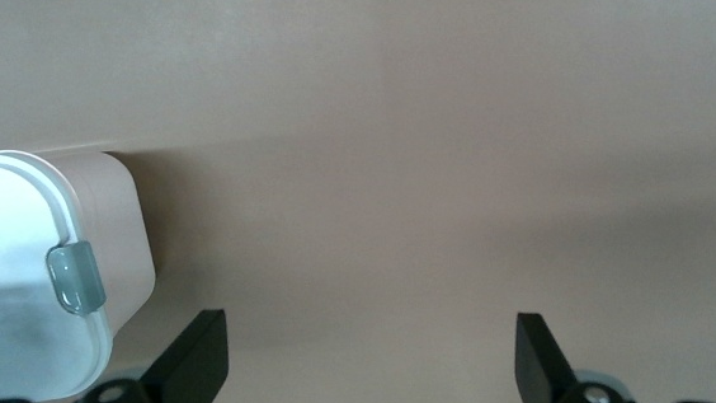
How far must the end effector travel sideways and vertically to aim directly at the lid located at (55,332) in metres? left: 0.308, down: 0.140
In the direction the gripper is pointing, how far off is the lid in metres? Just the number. 0.266
